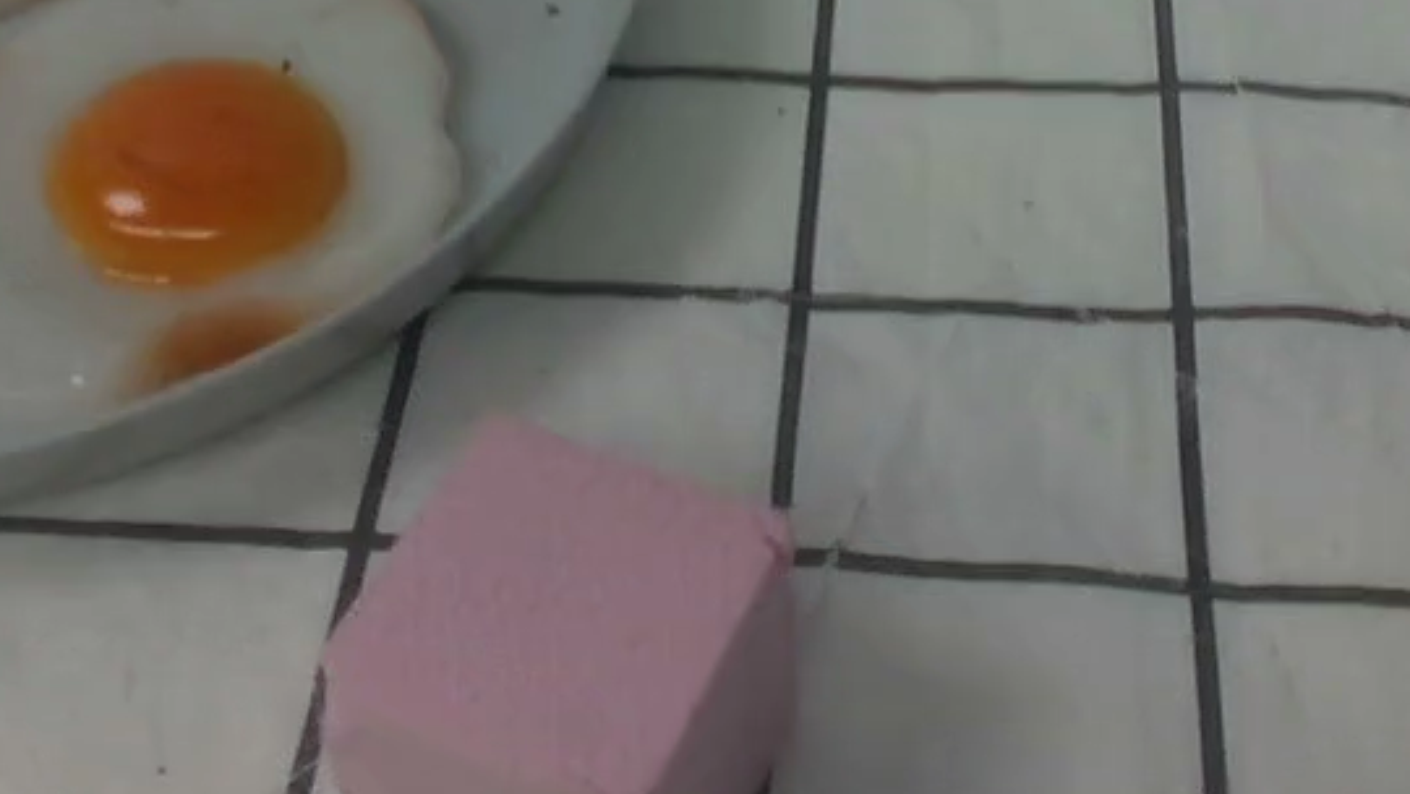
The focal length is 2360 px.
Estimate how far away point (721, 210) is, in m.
0.308
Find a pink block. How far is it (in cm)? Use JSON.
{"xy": [565, 680], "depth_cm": 22.1}
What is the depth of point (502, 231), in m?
0.297
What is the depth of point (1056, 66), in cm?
32.6
